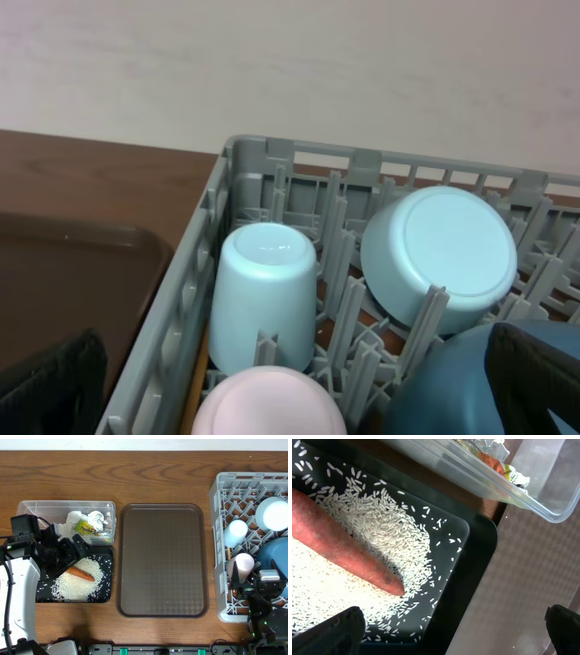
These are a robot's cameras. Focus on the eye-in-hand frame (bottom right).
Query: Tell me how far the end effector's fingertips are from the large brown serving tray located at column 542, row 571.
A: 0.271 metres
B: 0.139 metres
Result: A
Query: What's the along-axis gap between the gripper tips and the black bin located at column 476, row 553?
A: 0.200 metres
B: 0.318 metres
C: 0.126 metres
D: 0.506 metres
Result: C
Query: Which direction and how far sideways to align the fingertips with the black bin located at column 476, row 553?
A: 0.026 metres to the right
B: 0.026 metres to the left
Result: A
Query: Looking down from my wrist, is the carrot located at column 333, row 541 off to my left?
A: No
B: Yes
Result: B
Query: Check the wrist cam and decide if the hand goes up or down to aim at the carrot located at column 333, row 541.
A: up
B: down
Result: A
